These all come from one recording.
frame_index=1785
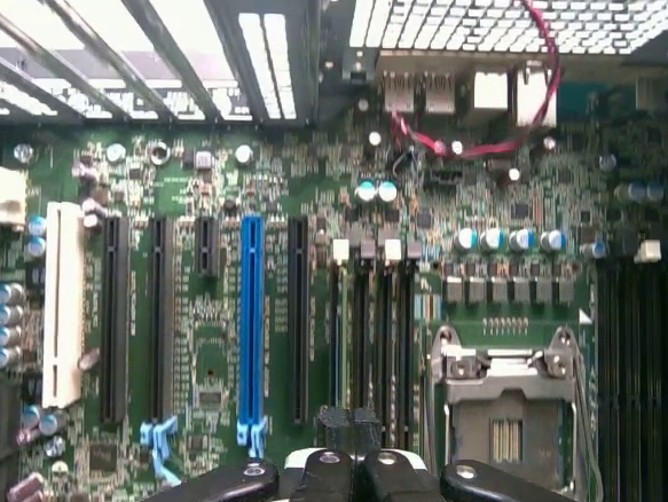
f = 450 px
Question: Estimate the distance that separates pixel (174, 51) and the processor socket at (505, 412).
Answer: 0.198 m

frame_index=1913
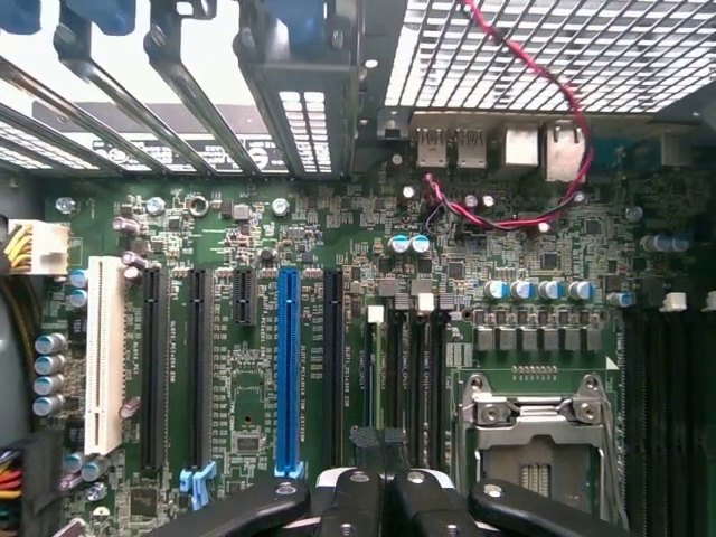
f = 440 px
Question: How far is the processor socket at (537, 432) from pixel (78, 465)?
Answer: 0.208 m

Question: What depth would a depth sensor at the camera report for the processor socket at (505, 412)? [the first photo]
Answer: 0.207 m

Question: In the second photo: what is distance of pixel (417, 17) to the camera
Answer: 0.114 m

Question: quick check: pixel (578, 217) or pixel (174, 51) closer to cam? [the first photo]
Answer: pixel (174, 51)

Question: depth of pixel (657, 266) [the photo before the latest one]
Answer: 0.211 m

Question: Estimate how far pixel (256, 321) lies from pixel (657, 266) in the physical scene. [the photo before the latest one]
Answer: 0.187 m

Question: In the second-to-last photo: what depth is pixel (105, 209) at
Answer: 0.203 m

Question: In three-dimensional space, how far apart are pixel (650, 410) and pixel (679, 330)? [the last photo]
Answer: 0.041 m

